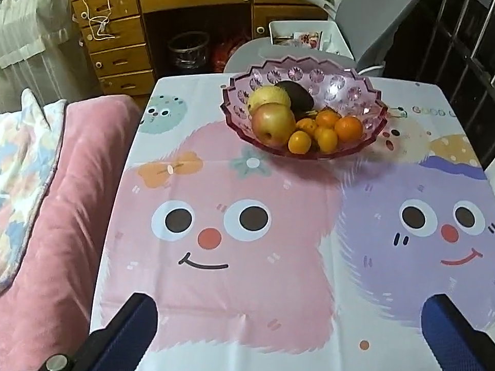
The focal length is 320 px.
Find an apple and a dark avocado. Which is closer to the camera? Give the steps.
Apple: pixel (272, 124), depth ≈ 43.5 cm
Dark avocado: pixel (295, 96), depth ≈ 53.5 cm
Compare the depths: 43.5 < 53.5
Closer: apple
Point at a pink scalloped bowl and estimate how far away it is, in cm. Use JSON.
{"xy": [359, 86], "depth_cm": 54.8}
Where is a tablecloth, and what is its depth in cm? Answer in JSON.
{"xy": [236, 270], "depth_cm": 41.3}
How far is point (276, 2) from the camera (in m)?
1.121
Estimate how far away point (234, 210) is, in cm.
46.3
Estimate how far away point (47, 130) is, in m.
0.709
